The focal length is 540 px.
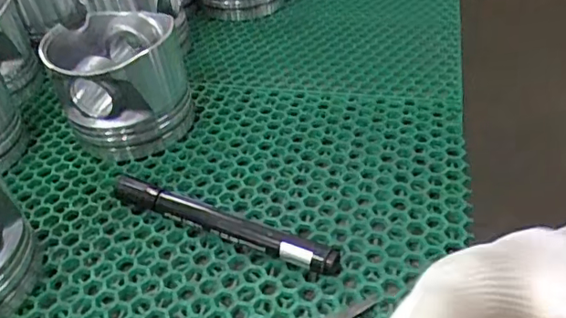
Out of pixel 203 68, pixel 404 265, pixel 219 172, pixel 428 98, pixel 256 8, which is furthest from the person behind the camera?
pixel 256 8

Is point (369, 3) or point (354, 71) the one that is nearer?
point (354, 71)

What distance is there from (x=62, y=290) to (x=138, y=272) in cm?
4.1

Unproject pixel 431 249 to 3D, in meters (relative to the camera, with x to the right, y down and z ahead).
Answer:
(0.081, 0.050, 0.297)

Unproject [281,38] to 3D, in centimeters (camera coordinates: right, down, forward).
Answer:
(-0.1, -11.0, 49.4)

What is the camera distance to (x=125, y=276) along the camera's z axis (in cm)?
29.8

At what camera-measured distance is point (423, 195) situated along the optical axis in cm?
32.7

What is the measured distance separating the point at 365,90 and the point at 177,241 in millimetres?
193

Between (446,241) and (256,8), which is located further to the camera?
(256,8)

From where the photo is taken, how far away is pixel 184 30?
48.9cm

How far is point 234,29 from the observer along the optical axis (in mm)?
516

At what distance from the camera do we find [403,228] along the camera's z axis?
31.0 centimetres

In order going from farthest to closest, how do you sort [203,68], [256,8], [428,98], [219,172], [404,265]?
1. [256,8]
2. [203,68]
3. [428,98]
4. [219,172]
5. [404,265]

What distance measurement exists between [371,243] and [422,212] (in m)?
0.039

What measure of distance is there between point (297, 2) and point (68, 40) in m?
0.260

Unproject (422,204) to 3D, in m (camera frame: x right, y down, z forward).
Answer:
(0.083, 0.027, 0.322)

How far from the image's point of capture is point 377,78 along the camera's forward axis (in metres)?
0.436

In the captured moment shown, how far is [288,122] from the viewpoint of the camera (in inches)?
15.46

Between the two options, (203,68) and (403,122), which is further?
(203,68)

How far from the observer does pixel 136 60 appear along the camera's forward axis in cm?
34.7

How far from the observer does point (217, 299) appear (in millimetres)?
285

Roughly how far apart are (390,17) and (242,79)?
163mm

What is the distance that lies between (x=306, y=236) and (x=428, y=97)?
0.534 ft
